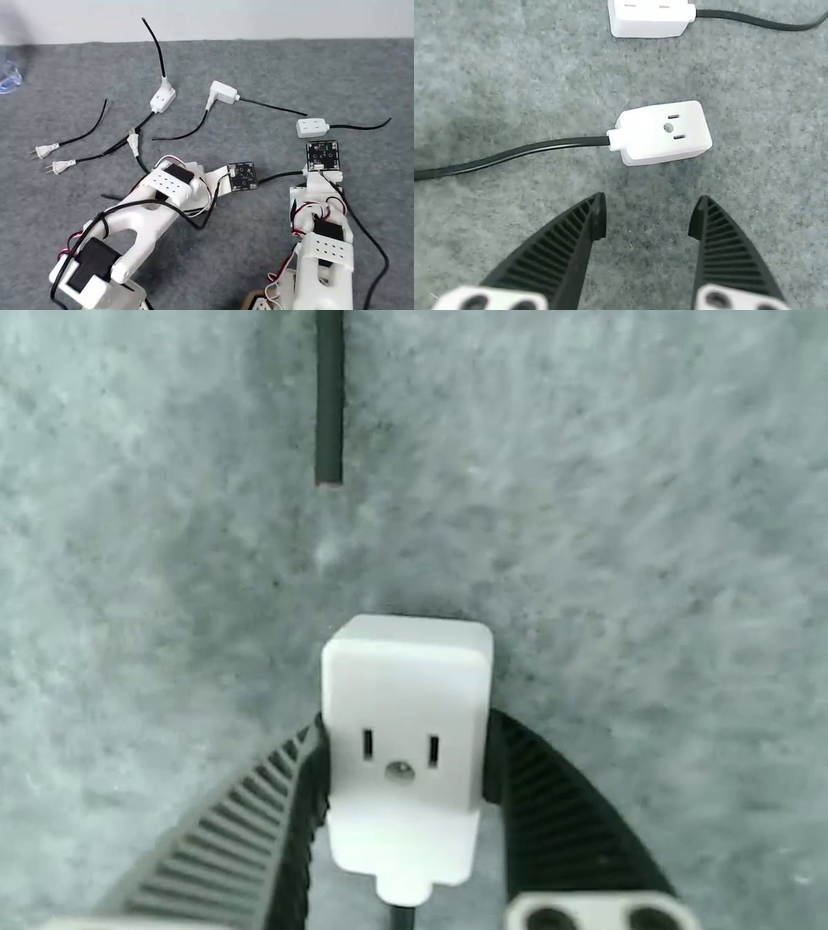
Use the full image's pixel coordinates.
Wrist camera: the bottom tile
**How much distance separates the camera from point <211, 625>? Report lengths in centimetres. A rough figure will do. Just the number.**
14

**Estimate depth: the white outlet socket at <403, 711>. Report lengths in centimetres. A rough figure will do. Just the number.**
11

**Say the depth of point <73, 450>. Report lengths in centimetres. A rough figure will do. Just the number.**
14

**For point <89, 671> and point <433, 877>, whose distance to the camera is larger?**
point <89, 671>

